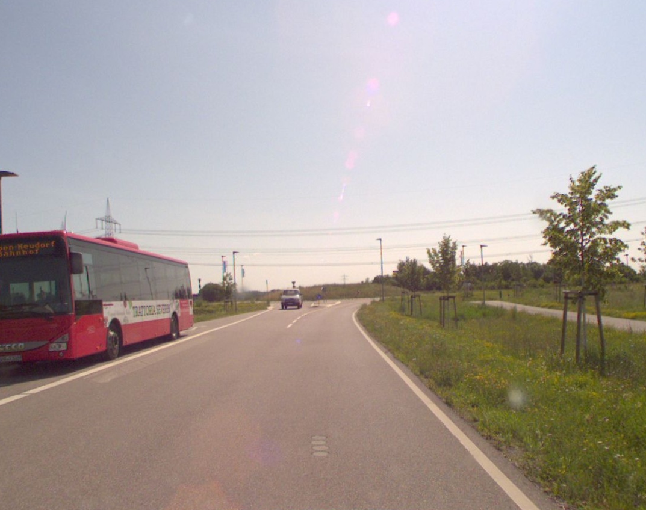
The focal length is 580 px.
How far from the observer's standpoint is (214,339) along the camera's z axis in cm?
1950

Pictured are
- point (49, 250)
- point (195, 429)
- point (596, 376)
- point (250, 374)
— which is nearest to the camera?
point (195, 429)

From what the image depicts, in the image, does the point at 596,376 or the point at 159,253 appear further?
the point at 159,253

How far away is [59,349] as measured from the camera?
11766mm

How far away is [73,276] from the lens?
12.3 m

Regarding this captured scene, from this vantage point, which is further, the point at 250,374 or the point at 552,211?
the point at 552,211

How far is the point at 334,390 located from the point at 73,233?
7227mm

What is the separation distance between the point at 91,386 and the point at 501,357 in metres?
7.66

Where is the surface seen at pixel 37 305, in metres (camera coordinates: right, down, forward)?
(-5.93, 1.05, 11.91)

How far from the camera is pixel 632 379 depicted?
814cm

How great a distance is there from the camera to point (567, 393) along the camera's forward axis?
287 inches

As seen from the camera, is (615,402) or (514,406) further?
(514,406)

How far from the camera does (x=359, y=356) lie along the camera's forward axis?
13.4m

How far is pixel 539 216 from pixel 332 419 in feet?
25.7

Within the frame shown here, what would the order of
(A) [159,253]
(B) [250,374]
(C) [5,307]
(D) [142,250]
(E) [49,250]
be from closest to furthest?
(B) [250,374]
(E) [49,250]
(C) [5,307]
(D) [142,250]
(A) [159,253]

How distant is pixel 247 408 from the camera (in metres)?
7.56

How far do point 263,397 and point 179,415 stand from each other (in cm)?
145

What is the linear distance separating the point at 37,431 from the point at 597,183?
451 inches

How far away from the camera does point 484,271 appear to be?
48.5 metres

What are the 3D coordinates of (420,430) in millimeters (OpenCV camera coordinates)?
(1051, 1878, 6243)

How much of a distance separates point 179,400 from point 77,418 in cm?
152

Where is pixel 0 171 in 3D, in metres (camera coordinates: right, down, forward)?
(-8.72, -2.21, 15.71)

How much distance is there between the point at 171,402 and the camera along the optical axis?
7.98 meters
